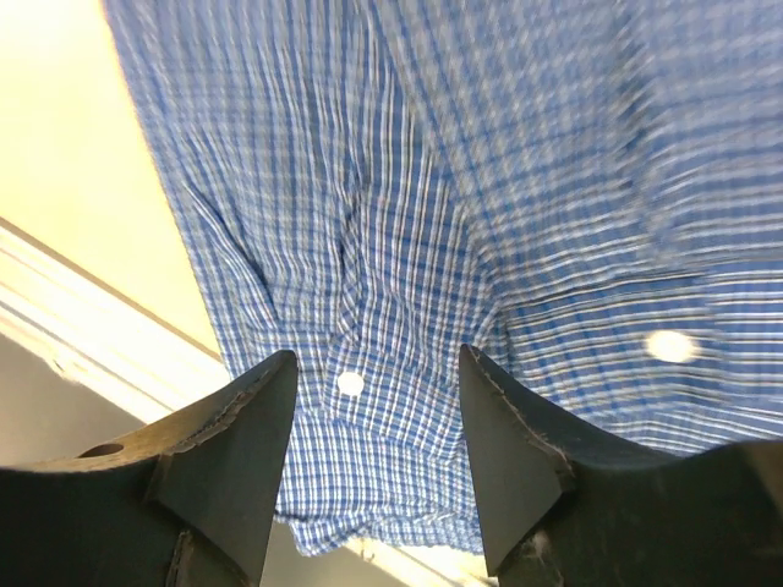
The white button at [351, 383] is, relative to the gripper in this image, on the left.
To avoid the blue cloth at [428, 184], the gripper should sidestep left.
